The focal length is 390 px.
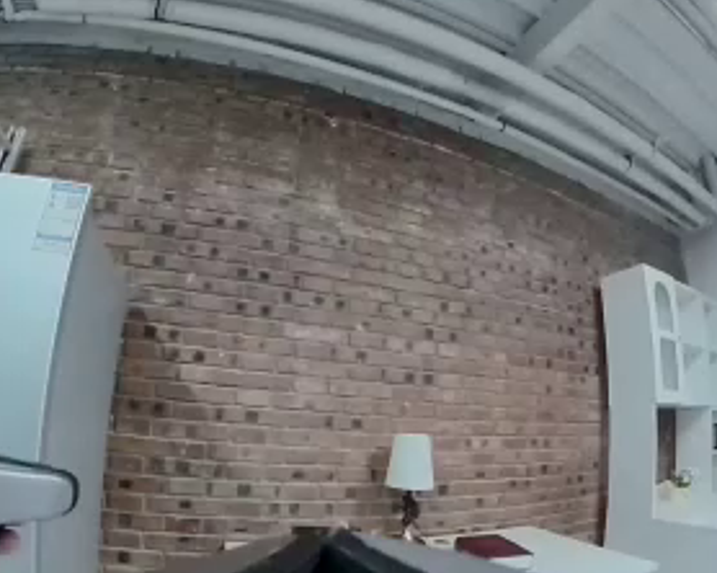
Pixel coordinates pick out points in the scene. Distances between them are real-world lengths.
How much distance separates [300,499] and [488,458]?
77.8 centimetres

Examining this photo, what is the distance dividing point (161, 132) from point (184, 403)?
1.003 m

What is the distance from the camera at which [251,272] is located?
1.302m

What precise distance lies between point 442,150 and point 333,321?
1014 millimetres

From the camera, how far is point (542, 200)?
2.006m

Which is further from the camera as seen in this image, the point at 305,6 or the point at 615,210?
the point at 615,210

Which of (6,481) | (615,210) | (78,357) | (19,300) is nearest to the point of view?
(6,481)

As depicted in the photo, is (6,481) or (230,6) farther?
(230,6)

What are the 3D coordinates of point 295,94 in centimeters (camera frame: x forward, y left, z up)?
(160.9, 25.9, 83.4)

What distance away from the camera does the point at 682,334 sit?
1708 mm

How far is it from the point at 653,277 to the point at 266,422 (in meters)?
1.891

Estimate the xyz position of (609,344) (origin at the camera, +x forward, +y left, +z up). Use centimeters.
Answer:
(176.8, -126.0, -25.6)

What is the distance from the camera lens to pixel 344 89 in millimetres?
1718

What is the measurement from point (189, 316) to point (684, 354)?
229.0 centimetres

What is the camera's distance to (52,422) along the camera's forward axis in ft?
1.635

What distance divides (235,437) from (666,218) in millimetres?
3141

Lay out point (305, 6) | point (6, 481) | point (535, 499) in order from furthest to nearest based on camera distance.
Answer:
1. point (535, 499)
2. point (305, 6)
3. point (6, 481)

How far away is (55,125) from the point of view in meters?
1.191

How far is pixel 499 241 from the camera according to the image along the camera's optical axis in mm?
1778

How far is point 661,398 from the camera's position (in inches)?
58.73

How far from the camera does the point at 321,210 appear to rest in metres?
1.476

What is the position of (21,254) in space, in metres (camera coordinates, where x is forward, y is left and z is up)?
(0.518, 0.556, 0.073)

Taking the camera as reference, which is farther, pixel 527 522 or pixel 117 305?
pixel 527 522
